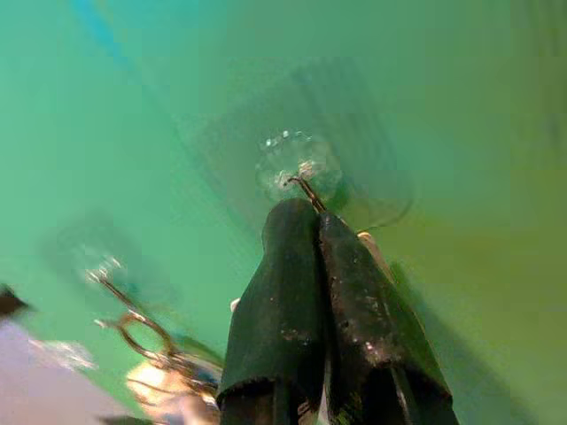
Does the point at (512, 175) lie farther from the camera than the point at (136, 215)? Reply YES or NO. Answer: NO.
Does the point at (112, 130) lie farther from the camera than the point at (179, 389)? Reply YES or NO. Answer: NO.
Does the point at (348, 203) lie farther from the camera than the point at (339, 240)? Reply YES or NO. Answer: YES.
